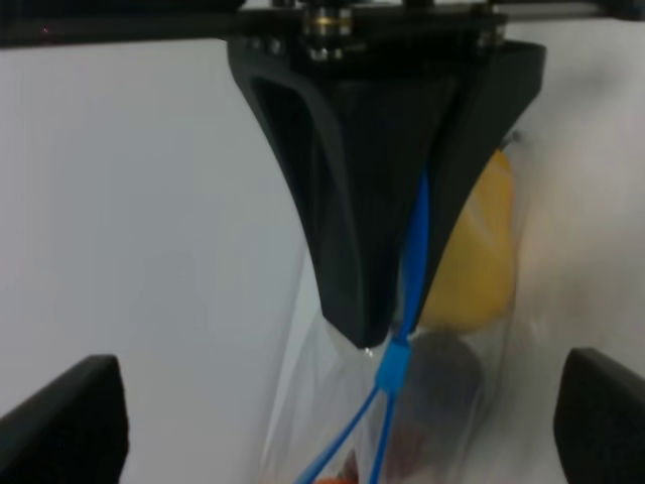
Question: What depth does the camera see the surface at <93, 15> at?
(A) 0.092 m
(B) 0.042 m
(C) 0.200 m
Answer: A

Question: Tell me which of the surface at <136, 385> and the surface at <58, 432> sits nearer to the lens.
(A) the surface at <136, 385>
(B) the surface at <58, 432>
Answer: B

Question: How far back from the lens is the surface at <191, 278>?
(A) 0.249 m
(B) 0.125 m
(C) 0.497 m
(D) 0.062 m
Answer: C

Question: depth from camera for the surface at <182, 328>
(A) 0.054 m
(B) 0.504 m
(C) 0.240 m
(D) 0.114 m
Answer: B

Question: Need depth of the surface at <49, 424> from the camera.
(A) 0.159 m
(B) 0.270 m
(C) 0.457 m
(D) 0.094 m
Answer: D

Question: What's the range from the camera to the surface at <608, 138>?
(A) 0.115 m
(B) 0.211 m
(C) 0.387 m
Answer: B

Question: Quick check: how far is the surface at <182, 328> from the surface at <608, 138>?
(A) 0.267 m
(B) 0.134 m
(C) 0.189 m
(D) 0.378 m
Answer: D

